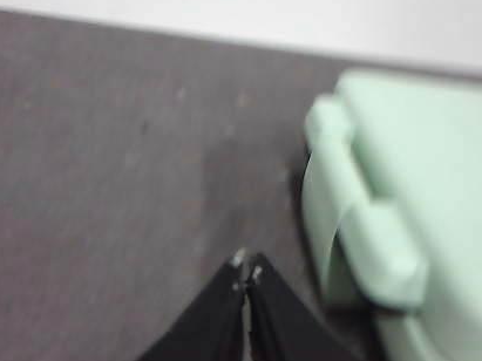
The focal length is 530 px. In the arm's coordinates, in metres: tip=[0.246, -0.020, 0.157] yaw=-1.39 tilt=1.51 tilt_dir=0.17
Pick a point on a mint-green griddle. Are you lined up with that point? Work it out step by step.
Mint-green griddle: at (473, 216)
Where the gripper would land if it went straight down: below the picture
Offset right in the picture: about 0.114 m
Offset up in the picture: about 0.116 m
Picture right, in the arm's axes = (cos(yaw), sin(yaw)) = (cos(-1.39), sin(-1.39)) = (0.180, -0.984)
Picture up, in the arm's axes = (-sin(yaw), cos(yaw)) = (0.984, 0.180)
Move = offset right * picture right + offset up * picture up = 0.114 * (0.180, -0.984) + 0.116 * (0.984, 0.180) = (0.135, -0.091) m
New position = tip + move = (0.246, -0.020) + (0.135, -0.091) = (0.381, -0.111) m
Length of the move = sqrt(0.135^2 + (-0.091)^2) = 0.163 m
Lined up (within 0.02 m)? 0.163 >= 0.02, so no
